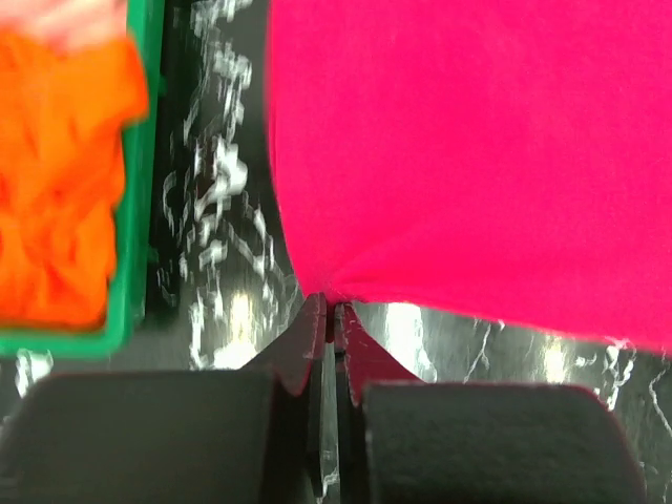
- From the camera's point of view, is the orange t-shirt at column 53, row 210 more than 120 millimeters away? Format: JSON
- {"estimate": true}
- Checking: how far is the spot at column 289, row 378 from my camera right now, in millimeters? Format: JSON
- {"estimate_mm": 78}
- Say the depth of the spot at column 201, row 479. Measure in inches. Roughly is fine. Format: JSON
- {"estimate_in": 1}
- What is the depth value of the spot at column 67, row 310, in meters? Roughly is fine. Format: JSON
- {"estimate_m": 0.25}
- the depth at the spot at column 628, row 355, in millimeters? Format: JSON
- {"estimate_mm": 313}
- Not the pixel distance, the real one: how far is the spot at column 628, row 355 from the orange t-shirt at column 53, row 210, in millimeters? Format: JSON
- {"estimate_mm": 401}
